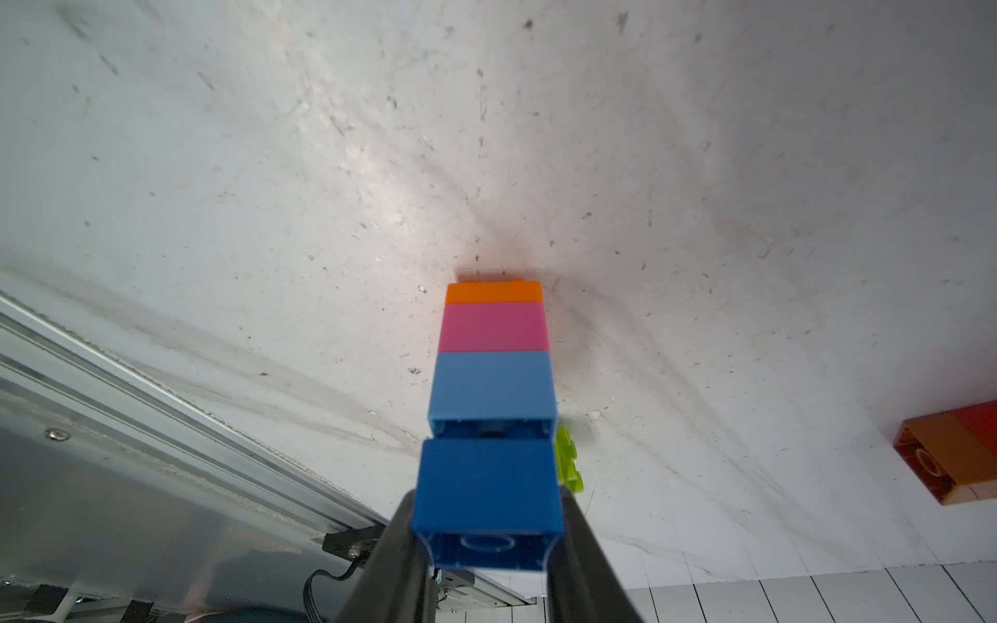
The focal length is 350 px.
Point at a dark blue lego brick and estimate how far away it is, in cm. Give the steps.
Pixel: (486, 517)
Opposite edges: (414, 503), (560, 505)
Apparent size = sqrt((560 - 414)^2 + (505 - 503)^2) = 146 px
Physical size: about 3.1 cm
Distance = focal length * physical size / apparent size = 350 * 3.1 / 146 = 7.4 cm
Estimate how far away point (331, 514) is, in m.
0.276
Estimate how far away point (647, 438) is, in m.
0.198
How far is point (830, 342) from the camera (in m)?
0.144
